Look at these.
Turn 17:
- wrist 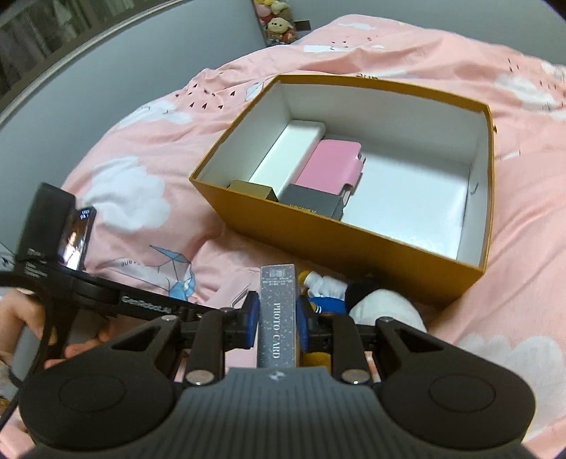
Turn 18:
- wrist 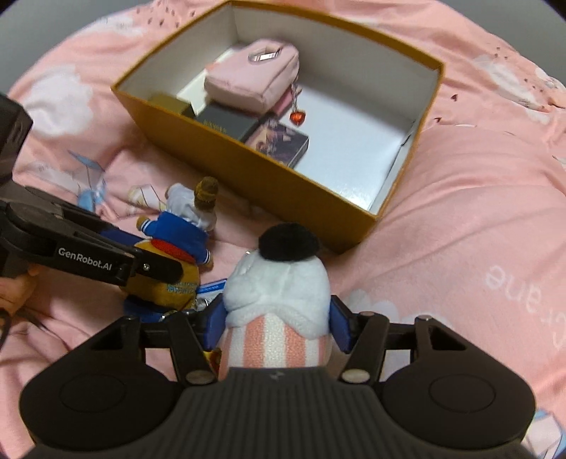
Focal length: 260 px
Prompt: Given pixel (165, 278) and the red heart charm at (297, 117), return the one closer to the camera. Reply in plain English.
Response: Comparing pixel (165, 278) and the red heart charm at (297, 117), the smaller distance from the camera belongs to pixel (165, 278).

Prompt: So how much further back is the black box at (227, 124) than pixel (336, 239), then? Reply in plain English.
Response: Depth-wise, the black box at (227, 124) exceeds pixel (336, 239) by 4.9cm.

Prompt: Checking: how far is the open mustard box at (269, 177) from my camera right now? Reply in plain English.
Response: In this image, the depth of the open mustard box at (269, 177) is roughly 18.5cm.

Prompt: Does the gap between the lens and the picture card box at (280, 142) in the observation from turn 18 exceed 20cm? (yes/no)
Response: Yes.

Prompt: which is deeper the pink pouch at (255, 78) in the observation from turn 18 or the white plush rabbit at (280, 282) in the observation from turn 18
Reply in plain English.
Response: Of the pair the pink pouch at (255, 78) in the observation from turn 18 and the white plush rabbit at (280, 282) in the observation from turn 18, the one farther out is the pink pouch.

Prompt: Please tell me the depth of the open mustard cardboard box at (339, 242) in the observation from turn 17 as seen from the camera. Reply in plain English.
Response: The depth of the open mustard cardboard box at (339, 242) in the observation from turn 17 is 21.0cm.

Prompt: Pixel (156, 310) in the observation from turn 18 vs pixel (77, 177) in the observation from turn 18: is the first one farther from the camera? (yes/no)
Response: No.

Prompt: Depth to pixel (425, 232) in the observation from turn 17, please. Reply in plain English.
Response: Along the camera's viewing axis, pixel (425, 232) in the observation from turn 17 is 27.0cm out.

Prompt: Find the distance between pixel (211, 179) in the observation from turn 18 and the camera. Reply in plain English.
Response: The estimated depth of pixel (211, 179) in the observation from turn 18 from the camera is 19.6cm.

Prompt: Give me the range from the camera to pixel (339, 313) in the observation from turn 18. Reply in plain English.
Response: Relative to the camera, pixel (339, 313) in the observation from turn 18 sits at a depth of 10.8cm.

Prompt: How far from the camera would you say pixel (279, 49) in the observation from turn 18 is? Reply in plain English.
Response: The distance from the camera to pixel (279, 49) in the observation from turn 18 is 26.1cm.

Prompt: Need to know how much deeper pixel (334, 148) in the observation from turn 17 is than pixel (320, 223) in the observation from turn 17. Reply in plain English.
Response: The difference in camera distance, pixel (334, 148) in the observation from turn 17 minus pixel (320, 223) in the observation from turn 17, is 14.4cm.

